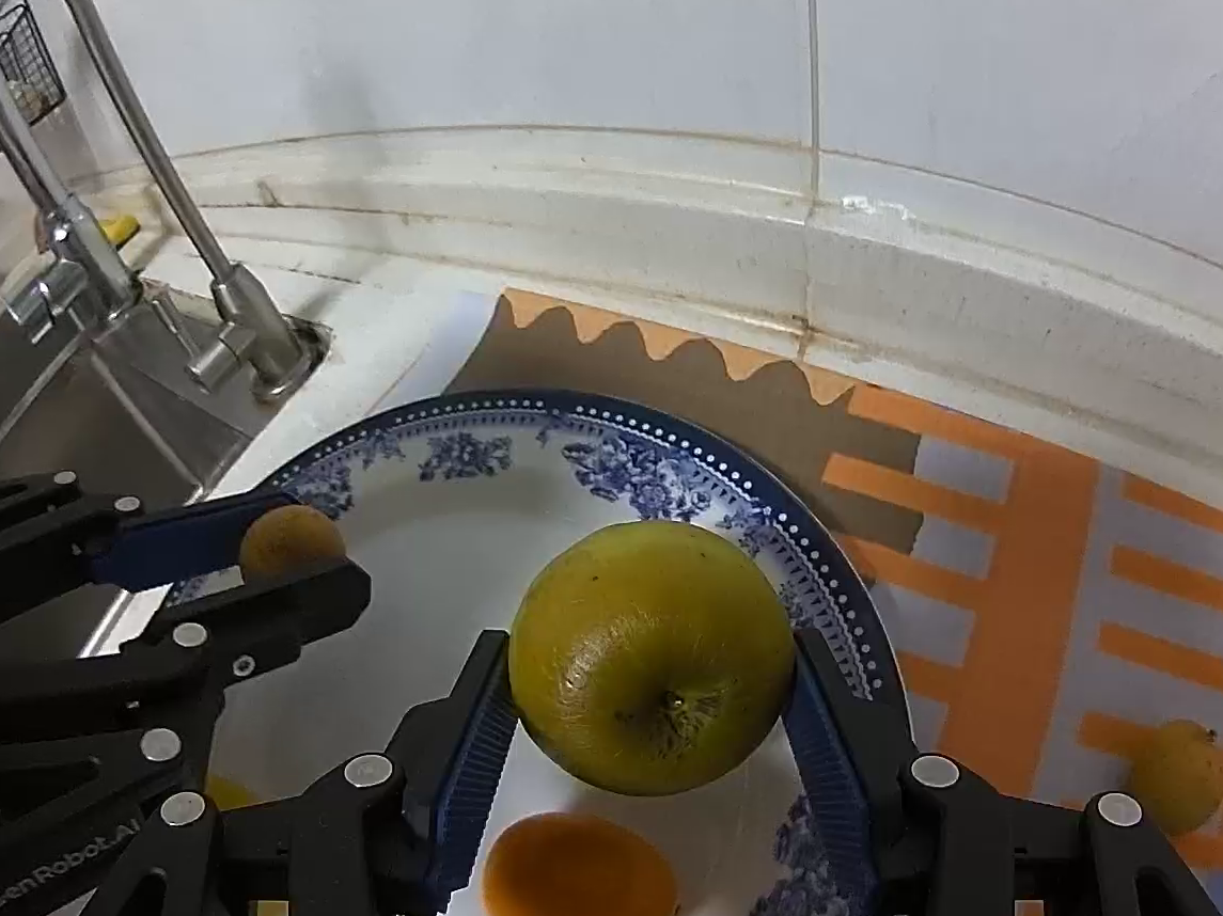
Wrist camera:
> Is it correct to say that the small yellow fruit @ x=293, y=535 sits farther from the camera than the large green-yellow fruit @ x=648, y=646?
yes
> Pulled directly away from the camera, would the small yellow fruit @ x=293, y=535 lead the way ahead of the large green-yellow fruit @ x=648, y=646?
yes
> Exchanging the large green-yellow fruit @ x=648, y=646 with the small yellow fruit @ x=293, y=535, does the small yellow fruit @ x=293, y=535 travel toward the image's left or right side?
right
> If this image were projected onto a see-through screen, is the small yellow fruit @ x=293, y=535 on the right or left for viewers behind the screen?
right
